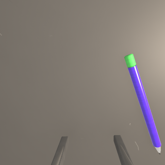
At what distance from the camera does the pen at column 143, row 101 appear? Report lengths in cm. 11.4 cm
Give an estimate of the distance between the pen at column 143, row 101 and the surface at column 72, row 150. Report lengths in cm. 10.9 cm
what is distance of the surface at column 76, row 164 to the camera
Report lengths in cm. 14.6 cm
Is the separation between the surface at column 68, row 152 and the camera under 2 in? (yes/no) no
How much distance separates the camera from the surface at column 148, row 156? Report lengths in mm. 135 mm
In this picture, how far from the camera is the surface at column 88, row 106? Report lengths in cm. 13.0 cm
